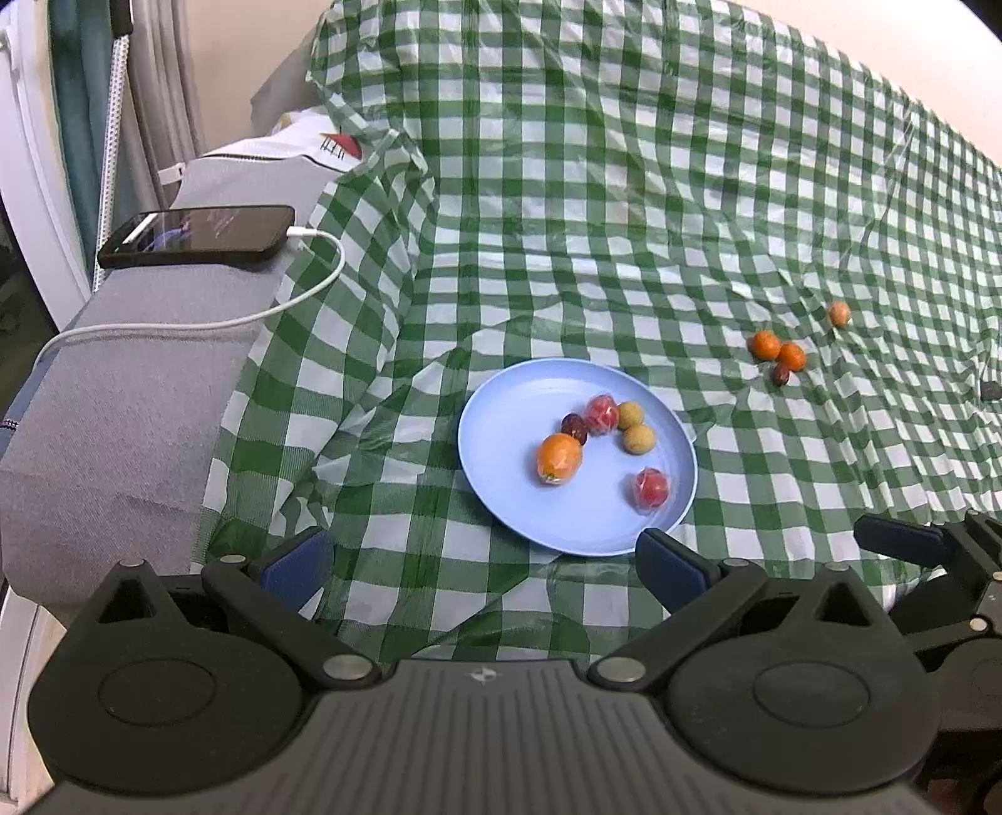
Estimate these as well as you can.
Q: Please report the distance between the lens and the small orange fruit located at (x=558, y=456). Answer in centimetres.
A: 34.9 cm
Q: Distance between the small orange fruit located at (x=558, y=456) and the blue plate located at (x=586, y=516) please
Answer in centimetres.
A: 5.1 cm
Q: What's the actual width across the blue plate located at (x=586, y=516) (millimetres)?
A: 197 mm
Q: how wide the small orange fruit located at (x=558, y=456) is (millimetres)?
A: 36 mm
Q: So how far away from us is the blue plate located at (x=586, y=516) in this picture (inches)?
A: 13.6 in
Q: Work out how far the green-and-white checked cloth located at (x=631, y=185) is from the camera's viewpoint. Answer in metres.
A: 0.593 m
